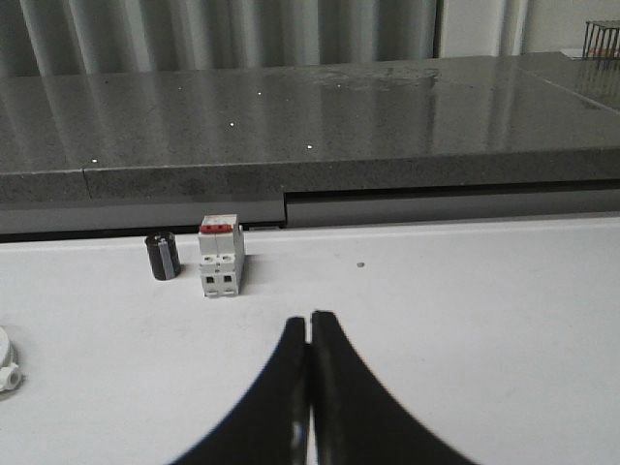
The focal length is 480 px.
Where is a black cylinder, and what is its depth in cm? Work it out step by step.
Pixel: (160, 242)
Endpoints: (158, 233), (169, 278)
Apparent size = sqrt((169 - 158)^2 + (278 - 233)^2) = 46 px
Physical size ≈ 5.0 cm
Depth = focal length * physical size / apparent size = 480 * 5.0 / 46 = 52.2 cm
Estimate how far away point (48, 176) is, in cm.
55.0
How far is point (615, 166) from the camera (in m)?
0.55
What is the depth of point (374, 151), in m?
0.56
